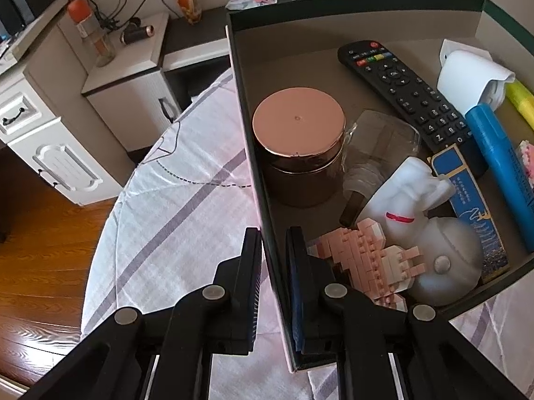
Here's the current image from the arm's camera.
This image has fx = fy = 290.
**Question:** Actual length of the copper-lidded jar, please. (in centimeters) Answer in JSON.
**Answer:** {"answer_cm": 6.3}

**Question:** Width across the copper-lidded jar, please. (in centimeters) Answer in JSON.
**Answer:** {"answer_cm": 3.7}

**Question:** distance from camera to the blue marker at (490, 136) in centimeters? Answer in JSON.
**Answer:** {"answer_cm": 13.7}

